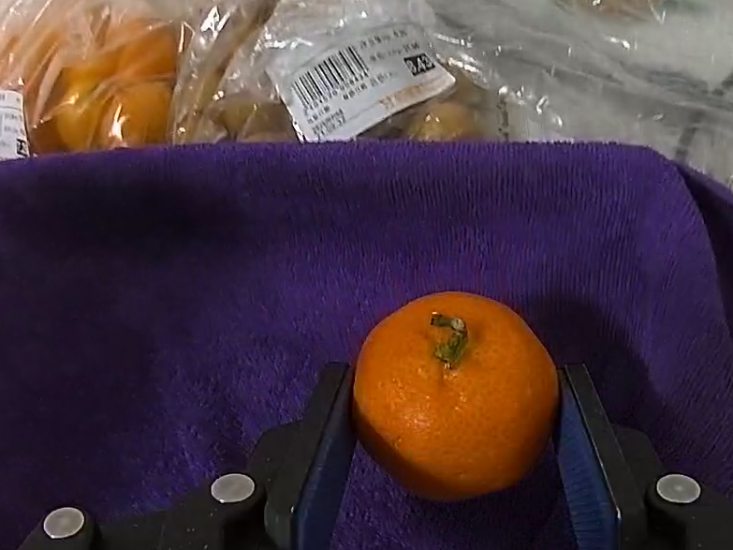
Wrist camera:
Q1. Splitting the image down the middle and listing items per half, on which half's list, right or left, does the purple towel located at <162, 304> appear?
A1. left

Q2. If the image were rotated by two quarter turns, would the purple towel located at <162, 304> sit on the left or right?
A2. right

